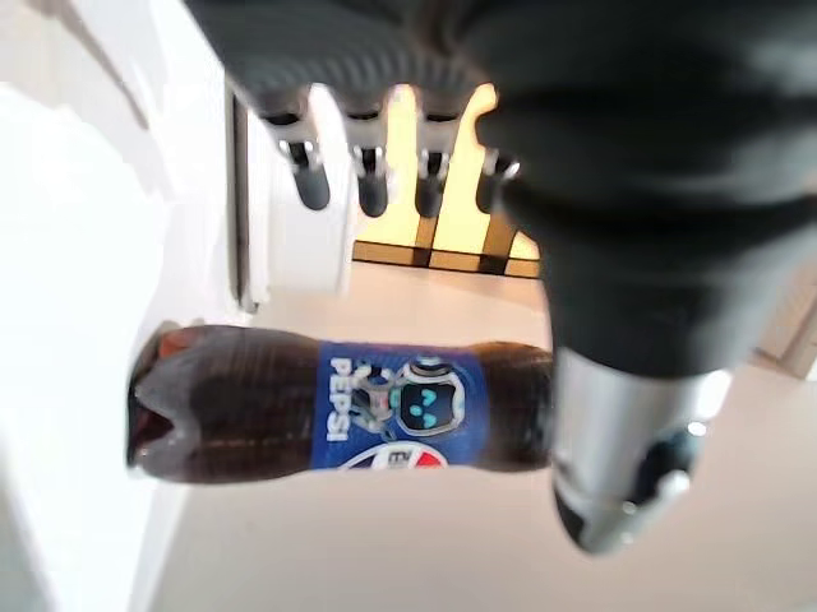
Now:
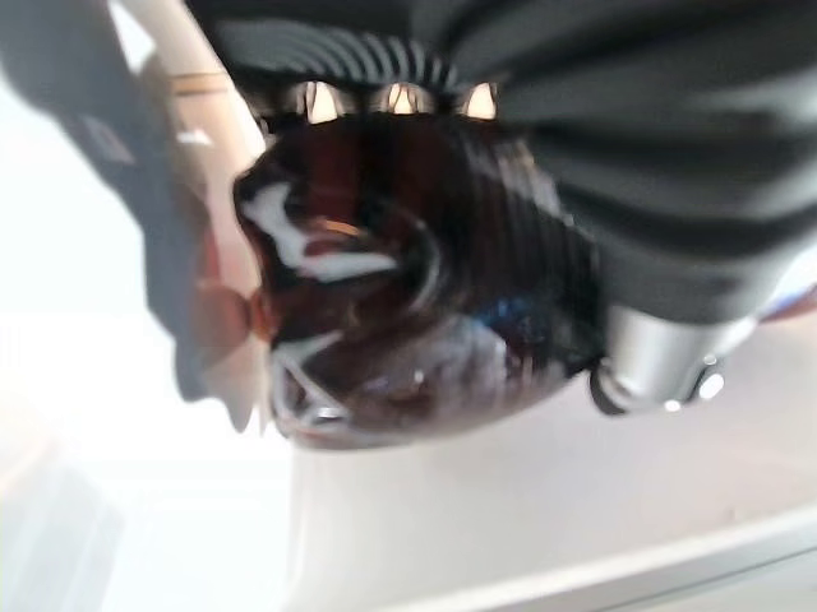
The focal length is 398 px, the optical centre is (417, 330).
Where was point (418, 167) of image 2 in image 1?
[246, 446]
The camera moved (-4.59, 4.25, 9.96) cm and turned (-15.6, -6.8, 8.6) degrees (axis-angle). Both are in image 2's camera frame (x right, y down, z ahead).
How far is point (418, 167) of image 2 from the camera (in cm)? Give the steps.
In image 1: (246, 446)
Lens distortion: small
With the camera's turn undone = (246, 446) rotated by (15.6, 6.8, -8.6) degrees = (316, 351)
Disparity in y = 351 − 167 = 184 px
Pixels from centre = 351 − 330 = 21 px
Depth = (focal length × move down − pixels from centre × move ahead) ÷ disparity = (398 × 4.25 − 21 × 9.96) ÷ 184 = (1691.5 − 209.16) ÷ 184 = 1482.34 ÷ 184 = 8.1 cm
